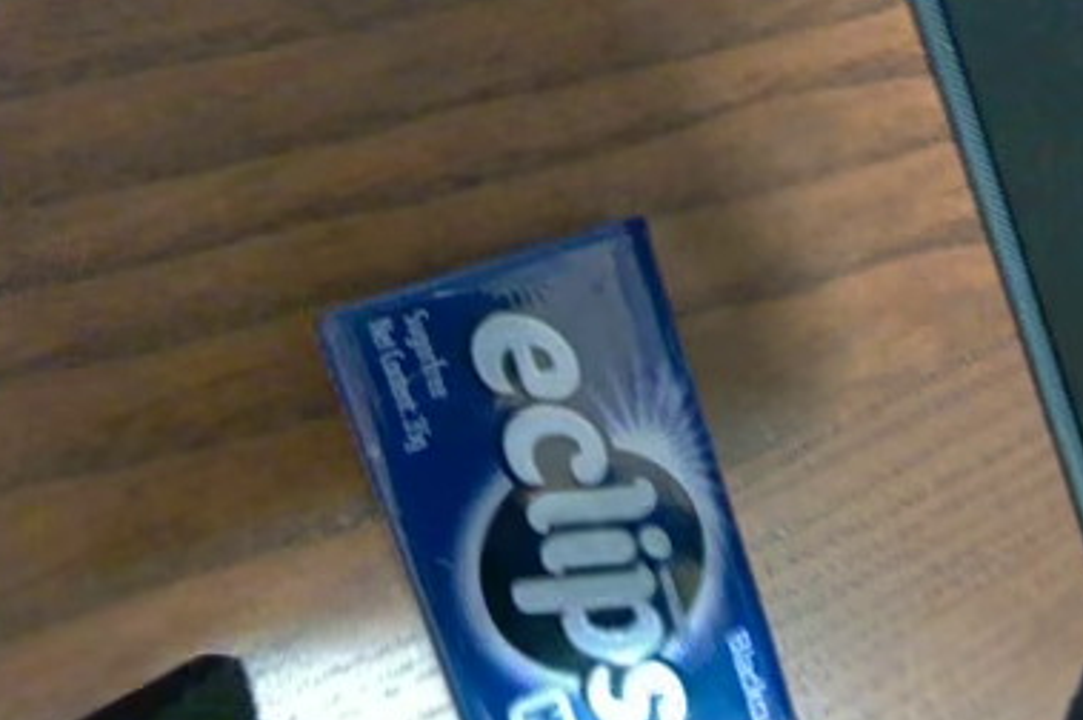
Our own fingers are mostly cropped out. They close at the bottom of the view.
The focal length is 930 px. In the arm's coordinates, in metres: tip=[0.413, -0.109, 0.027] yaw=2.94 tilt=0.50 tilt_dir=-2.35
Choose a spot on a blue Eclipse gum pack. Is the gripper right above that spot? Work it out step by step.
Blue Eclipse gum pack: pixel (564, 538)
Going straight down, the gripper lands at: (613, 668)
Gap right in the picture ≈ -0.005 m
Gap up in the picture ≈ 0.016 m
Picture right, in the arm's axes = (cos(yaw), sin(yaw)) = (cos(2.94), sin(2.94)) = (-0.980, 0.200)
Picture up, in the arm's axes = (-sin(yaw), cos(yaw)) = (-0.200, -0.980)
Move = gap right * picture right + gap up * picture up = -0.005 * (-0.980, 0.200) + 0.016 * (-0.200, -0.980) = (0.002, -0.017) m
New position = tip + move = (0.413, -0.109) + (0.002, -0.017) = (0.415, -0.126) m
Distance to move = sqrt(0.002^2 + (-0.017)^2) = 0.017 m
Lined up (within 0.02 m)? 0.017 < 0.02, so yes
